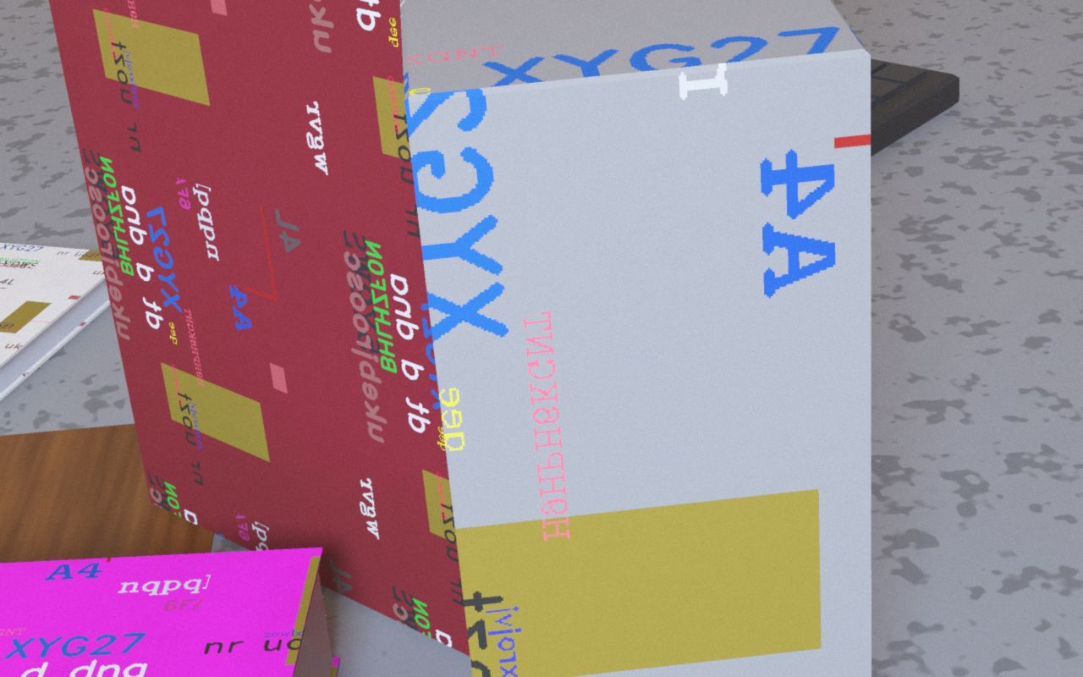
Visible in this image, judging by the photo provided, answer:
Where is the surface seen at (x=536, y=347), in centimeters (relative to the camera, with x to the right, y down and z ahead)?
(-0.1, 0.1, 29.9)

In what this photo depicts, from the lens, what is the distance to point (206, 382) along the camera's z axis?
51.5 cm

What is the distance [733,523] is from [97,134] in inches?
9.83

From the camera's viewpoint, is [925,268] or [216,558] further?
[925,268]

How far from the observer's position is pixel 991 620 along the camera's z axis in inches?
18.97

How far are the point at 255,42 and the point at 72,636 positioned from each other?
14.3 cm

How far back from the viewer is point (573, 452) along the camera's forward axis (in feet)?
1.01

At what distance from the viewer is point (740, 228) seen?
0.29 meters

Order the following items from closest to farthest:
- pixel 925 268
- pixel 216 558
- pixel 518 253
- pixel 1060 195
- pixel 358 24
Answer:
pixel 518 253, pixel 358 24, pixel 216 558, pixel 925 268, pixel 1060 195

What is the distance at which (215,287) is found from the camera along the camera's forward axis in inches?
19.42

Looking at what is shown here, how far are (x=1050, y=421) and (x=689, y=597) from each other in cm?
27.2

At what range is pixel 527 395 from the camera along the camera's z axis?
30.3 centimetres

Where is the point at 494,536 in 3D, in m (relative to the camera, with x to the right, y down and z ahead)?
(-0.008, 0.032, 0.314)

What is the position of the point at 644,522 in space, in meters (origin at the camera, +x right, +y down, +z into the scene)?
(0.017, 0.030, 0.315)

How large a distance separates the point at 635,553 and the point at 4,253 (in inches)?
17.48

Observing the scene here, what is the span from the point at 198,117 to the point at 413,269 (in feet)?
0.24

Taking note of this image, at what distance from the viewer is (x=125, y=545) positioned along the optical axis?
0.54 meters

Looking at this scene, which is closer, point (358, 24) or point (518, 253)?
point (518, 253)

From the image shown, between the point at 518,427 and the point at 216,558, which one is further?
the point at 216,558

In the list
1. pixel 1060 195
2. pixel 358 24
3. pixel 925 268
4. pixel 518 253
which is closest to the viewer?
pixel 518 253

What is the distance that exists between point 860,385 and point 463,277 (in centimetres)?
6.6

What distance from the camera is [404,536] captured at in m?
0.48

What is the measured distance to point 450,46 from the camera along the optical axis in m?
0.30
